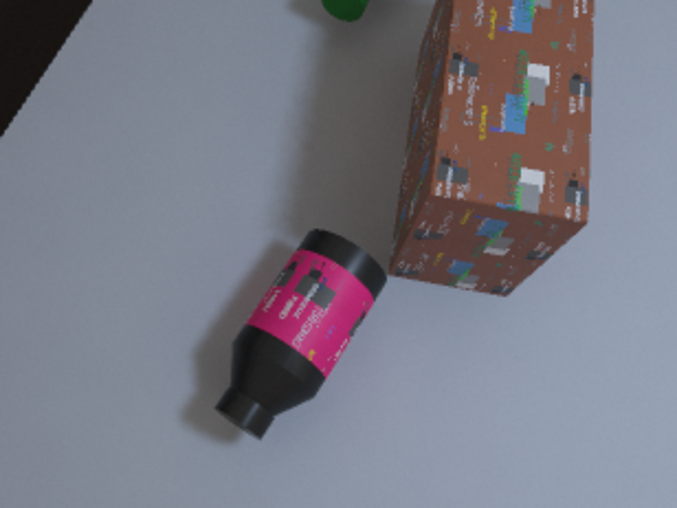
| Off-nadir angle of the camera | 21° |
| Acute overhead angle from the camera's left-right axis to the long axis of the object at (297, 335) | 58° |
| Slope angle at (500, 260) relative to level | 90° |
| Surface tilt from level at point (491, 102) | 0° |
